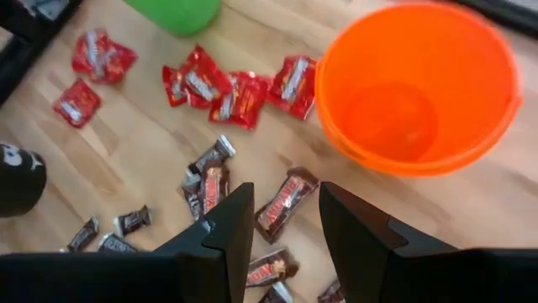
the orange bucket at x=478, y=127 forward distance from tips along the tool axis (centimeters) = 12.2
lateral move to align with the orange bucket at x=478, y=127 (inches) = right: 6.5
